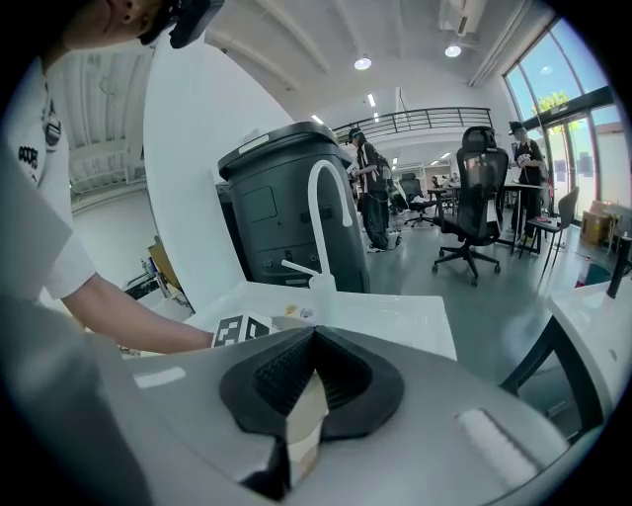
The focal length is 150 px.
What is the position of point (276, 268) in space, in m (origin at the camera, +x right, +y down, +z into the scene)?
(-0.172, 0.063, 0.625)

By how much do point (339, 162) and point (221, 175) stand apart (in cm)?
48.0

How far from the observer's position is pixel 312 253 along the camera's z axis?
56.9 cm

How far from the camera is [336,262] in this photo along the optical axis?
0.58 m

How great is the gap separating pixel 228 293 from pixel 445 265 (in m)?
1.75

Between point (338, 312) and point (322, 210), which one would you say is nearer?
point (338, 312)

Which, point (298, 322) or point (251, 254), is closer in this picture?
point (298, 322)

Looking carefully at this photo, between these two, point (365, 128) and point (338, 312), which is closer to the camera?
point (338, 312)

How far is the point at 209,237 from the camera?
1.654 ft

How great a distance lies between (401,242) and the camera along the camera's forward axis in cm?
200.6

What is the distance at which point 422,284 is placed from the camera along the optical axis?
1109mm

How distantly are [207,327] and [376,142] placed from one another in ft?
19.01

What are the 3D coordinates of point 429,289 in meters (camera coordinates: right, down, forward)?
(0.901, 0.286, 1.028)

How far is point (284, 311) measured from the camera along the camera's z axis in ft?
1.29

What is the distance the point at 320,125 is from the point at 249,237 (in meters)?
0.52

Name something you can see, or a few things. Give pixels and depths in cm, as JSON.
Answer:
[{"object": "dark bin", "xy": [285, 212], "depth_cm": 53.6}, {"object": "arched faucet", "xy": [315, 215], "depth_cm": 25.1}]

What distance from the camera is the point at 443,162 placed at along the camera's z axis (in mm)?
3642

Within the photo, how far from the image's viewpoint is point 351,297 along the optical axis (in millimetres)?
363
